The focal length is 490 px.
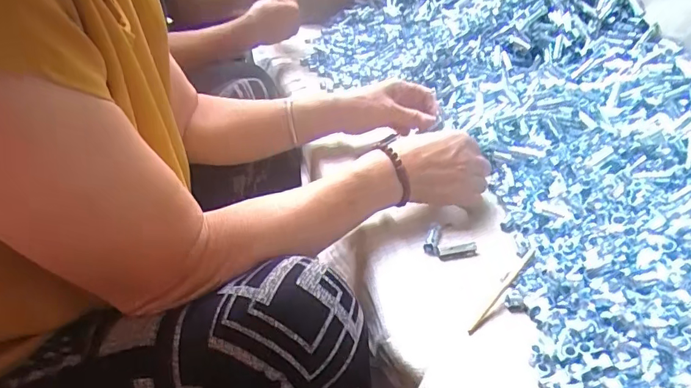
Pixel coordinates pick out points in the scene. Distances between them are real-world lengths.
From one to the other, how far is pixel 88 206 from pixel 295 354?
0.176 meters

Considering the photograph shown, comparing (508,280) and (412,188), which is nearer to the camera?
(508,280)

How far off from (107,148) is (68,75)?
6.2 cm

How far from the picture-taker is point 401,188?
0.478 metres

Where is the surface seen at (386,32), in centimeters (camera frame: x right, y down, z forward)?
(8.5, -33.9, 102.2)

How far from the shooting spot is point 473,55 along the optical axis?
2.554 ft

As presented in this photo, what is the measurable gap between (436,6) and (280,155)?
0.712 meters

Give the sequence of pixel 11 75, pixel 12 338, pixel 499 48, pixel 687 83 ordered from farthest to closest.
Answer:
pixel 499 48 → pixel 687 83 → pixel 12 338 → pixel 11 75

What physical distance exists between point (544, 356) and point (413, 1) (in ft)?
3.400

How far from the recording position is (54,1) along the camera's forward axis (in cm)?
27.6

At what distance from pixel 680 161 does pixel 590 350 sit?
0.962ft

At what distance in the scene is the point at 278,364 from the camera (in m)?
0.323

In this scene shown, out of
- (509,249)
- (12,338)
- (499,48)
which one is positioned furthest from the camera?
(499,48)

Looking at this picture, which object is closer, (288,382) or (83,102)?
(83,102)

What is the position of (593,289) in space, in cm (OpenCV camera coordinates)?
(19.5, 7.5, 38.3)

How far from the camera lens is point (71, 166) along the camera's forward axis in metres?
0.322

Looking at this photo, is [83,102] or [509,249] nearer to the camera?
[83,102]

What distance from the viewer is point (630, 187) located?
0.478 m

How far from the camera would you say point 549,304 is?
39.9 centimetres

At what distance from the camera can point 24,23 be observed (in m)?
0.252

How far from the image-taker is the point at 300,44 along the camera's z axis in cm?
105.6

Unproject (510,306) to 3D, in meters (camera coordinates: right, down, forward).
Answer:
(0.136, 0.093, 0.403)

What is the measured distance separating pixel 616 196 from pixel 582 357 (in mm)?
185
